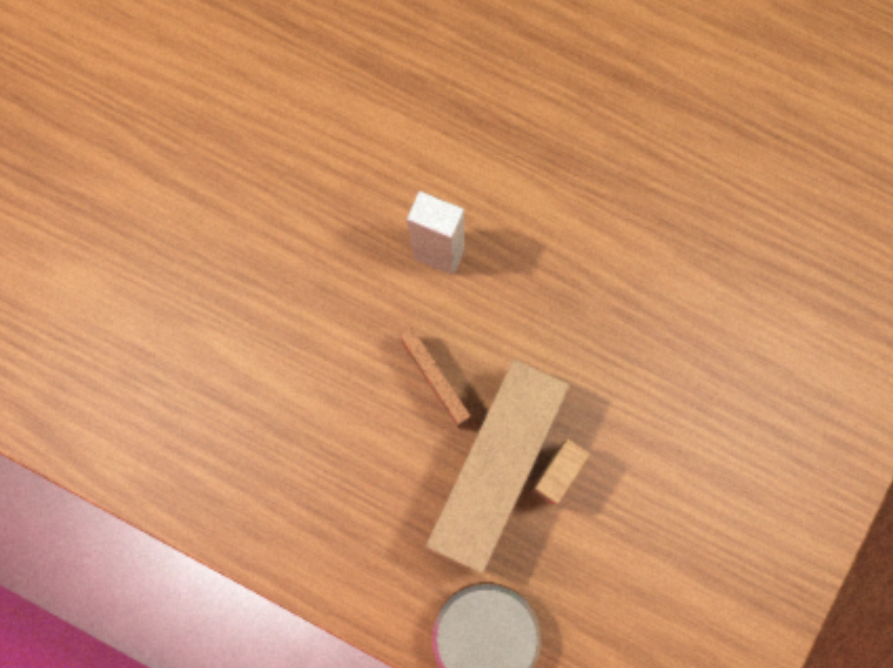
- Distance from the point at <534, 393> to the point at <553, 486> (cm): 7.2
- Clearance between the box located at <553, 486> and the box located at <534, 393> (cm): 0.9
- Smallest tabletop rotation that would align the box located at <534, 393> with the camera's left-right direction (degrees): 65
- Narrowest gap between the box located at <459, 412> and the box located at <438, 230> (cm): 6.0
